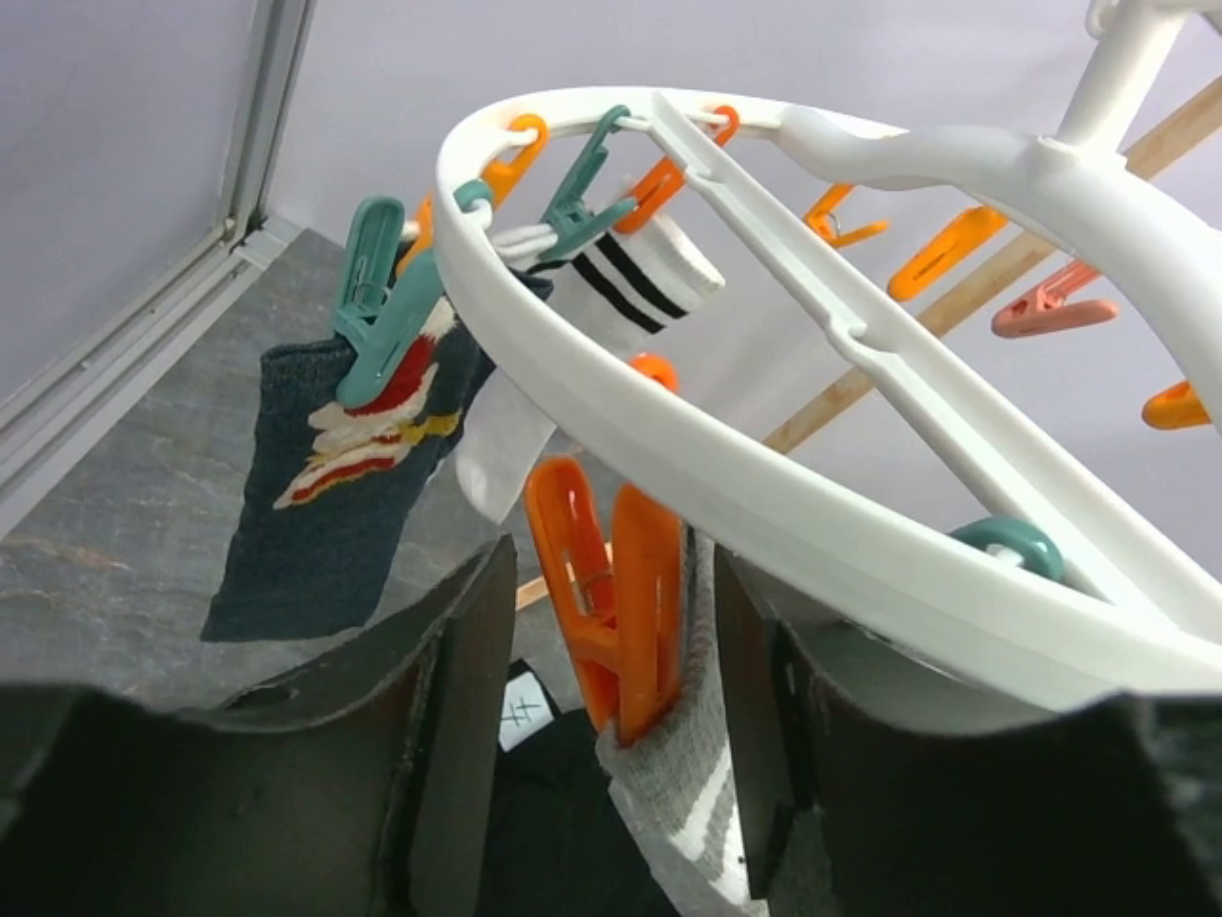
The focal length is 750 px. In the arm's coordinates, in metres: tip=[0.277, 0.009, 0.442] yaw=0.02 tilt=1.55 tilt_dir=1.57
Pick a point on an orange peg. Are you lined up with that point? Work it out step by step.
Orange peg: at (619, 595)
Going straight down, the gripper lands at: (251, 872)
Gap right in the image ≈ -0.004 m
Gap up in the image ≈ -0.014 m, ignoring height (the point only appears above the landing spot because of the viewpoint)
Image right, in the arm's axes = (cos(yaw), sin(yaw)) = (cos(0.02), sin(0.02)) = (1.000, 0.020)
Image up, in the arm's axes = (-sin(yaw), cos(yaw)) = (-0.020, 1.000)
Move = gap right × image right + gap up × image up = -0.004 × (1.000, 0.020) + (-0.014) × (-0.020, 1.000) = (-0.004, -0.014) m
New position = tip + move = (0.277, 0.009) + (-0.004, -0.014) = (0.273, -0.005) m
Distance to move = √((-0.004)² + (-0.014)²) = 0.015 m
Lined up (within 0.02 m)? 0.015 < 0.02, so yes
